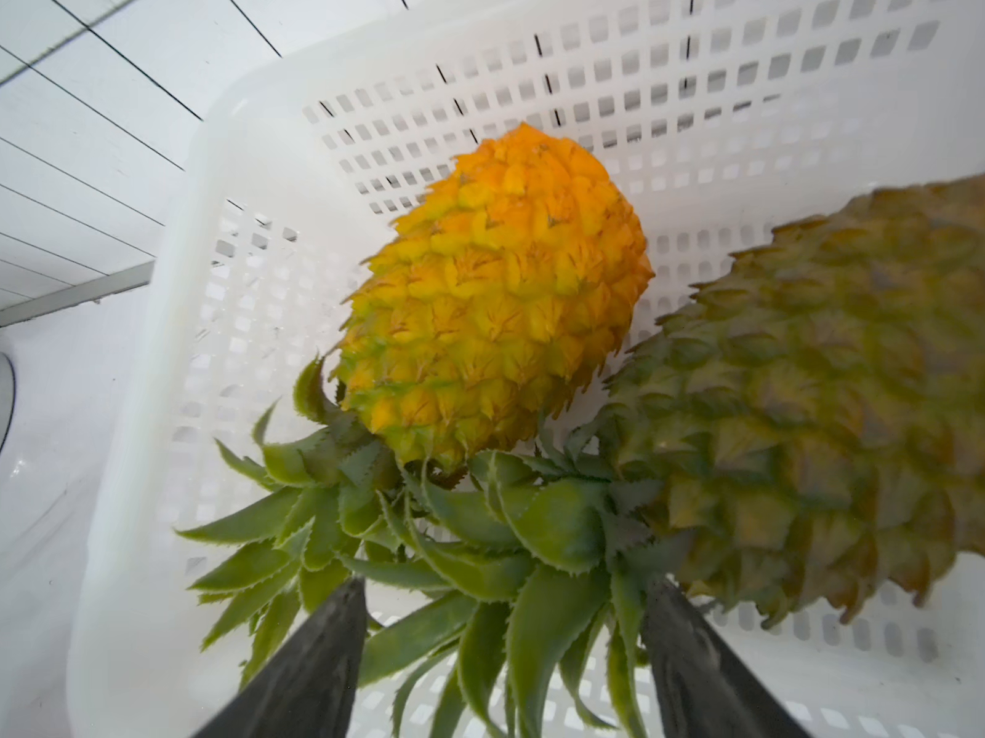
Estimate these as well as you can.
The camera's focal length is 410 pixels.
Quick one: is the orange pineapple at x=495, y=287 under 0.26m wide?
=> yes
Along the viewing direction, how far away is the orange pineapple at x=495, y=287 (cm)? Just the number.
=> 14
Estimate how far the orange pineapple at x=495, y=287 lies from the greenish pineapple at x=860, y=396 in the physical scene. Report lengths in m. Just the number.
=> 0.10
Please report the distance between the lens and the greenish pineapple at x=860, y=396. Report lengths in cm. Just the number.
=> 9
